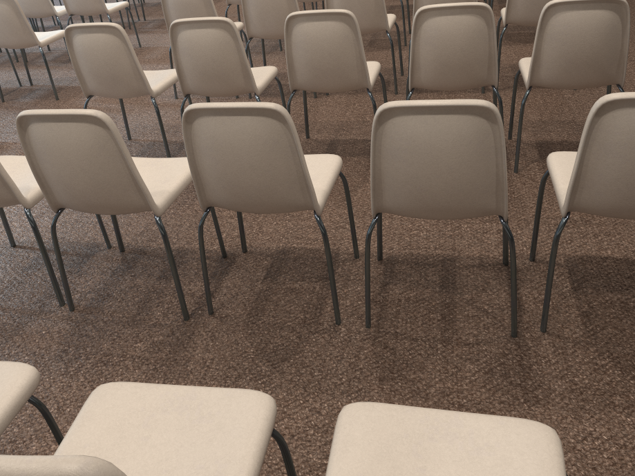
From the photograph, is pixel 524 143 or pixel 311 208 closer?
pixel 311 208

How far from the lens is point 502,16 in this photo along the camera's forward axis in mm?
4016

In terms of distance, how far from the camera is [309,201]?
81.0 inches

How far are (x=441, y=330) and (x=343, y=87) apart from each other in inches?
56.2

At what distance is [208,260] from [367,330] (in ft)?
2.77

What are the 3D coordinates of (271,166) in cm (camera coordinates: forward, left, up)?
(192, 15, 23)

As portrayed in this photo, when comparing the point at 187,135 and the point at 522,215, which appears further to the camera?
the point at 522,215

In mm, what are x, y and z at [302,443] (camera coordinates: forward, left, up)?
(1885, 43, -596)

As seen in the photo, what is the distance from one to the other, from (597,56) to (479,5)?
582 millimetres

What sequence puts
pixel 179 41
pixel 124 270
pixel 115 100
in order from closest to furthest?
pixel 124 270 < pixel 179 41 < pixel 115 100

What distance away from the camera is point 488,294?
2.35 meters

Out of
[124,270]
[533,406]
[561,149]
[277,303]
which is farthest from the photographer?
[561,149]

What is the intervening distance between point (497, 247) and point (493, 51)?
0.95m

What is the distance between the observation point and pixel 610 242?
2544 mm

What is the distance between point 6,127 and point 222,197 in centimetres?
314

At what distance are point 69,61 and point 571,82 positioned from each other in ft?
16.2

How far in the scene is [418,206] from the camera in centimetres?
192

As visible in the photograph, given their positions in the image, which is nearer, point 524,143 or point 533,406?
point 533,406

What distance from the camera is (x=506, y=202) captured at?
6.17ft

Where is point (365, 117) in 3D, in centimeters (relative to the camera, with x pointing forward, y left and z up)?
(393, -32, 79)

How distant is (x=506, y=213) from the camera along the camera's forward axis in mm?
1917

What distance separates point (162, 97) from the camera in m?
4.67

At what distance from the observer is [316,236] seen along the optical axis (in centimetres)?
279
